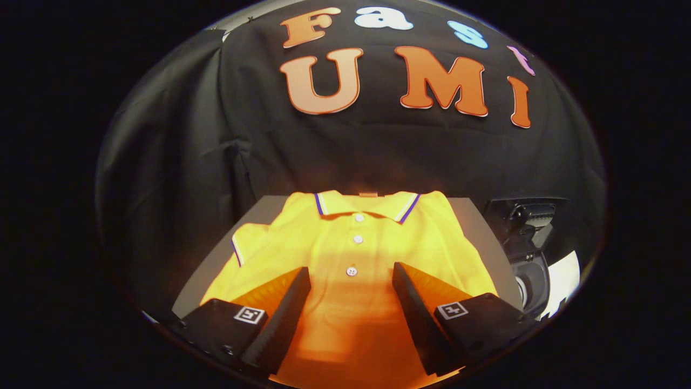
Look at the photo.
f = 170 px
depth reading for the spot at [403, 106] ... 52.3 cm
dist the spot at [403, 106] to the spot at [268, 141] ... 58.1 cm
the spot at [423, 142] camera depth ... 59.1 cm
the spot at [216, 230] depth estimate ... 59.0 cm
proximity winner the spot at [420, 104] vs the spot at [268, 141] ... The spot at [420, 104]
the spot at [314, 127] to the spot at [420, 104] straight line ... 42.0 cm
